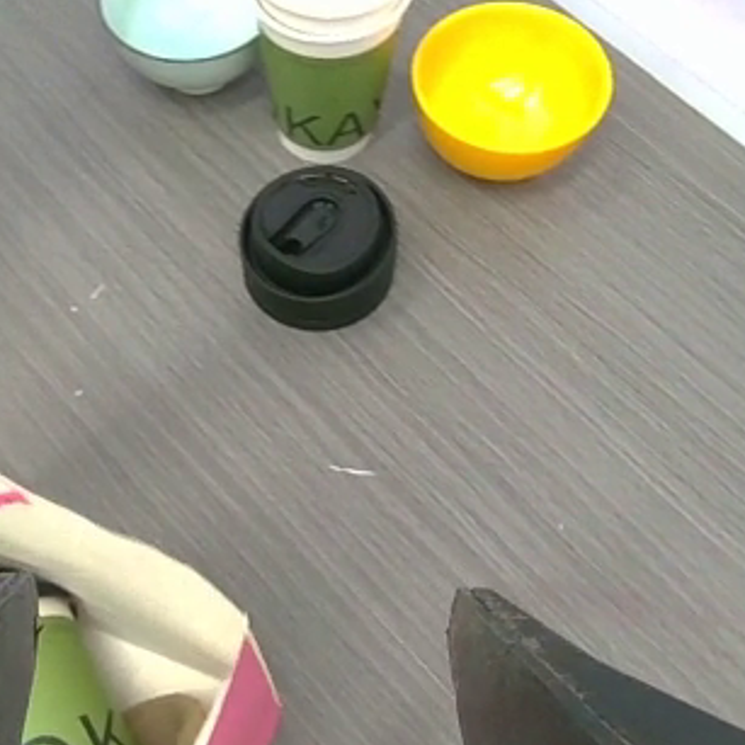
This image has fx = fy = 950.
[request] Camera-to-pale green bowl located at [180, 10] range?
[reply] From the viewpoint of this photo, the pale green bowl located at [180, 10] is 599 mm away.
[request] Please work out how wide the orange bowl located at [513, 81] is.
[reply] The estimated width of the orange bowl located at [513, 81] is 114 mm.
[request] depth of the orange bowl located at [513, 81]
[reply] The z-distance from the camera to the orange bowl located at [513, 81] is 563 mm.
